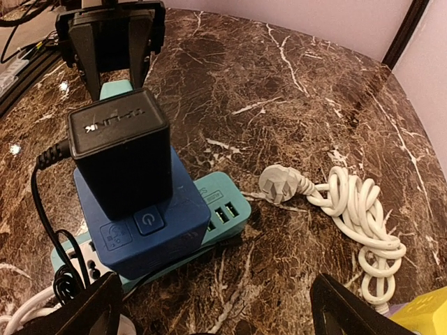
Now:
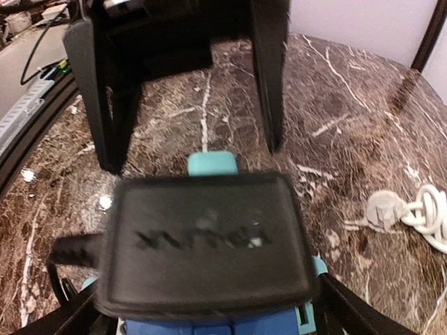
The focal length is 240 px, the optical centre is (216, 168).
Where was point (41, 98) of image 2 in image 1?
[16, 76]
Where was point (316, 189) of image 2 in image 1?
[218, 160]
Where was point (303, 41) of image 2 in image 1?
[263, 29]
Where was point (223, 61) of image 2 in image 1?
[173, 46]
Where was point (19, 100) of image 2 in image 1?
out of view
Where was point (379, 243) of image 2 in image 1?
[274, 217]
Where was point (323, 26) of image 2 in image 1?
[290, 15]
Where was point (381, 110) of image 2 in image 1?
[322, 96]
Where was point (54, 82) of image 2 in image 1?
[28, 61]
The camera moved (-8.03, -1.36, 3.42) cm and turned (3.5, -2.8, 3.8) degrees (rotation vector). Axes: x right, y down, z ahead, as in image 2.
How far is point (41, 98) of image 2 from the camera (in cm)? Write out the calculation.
Same point in image 1: (16, 76)
Lens distortion: too large to triangulate
Depth ~ 29.7 cm
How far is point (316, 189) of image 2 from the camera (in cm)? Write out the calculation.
Same point in image 1: (218, 160)
Lens distortion: too large to triangulate
Depth ~ 21.1 cm
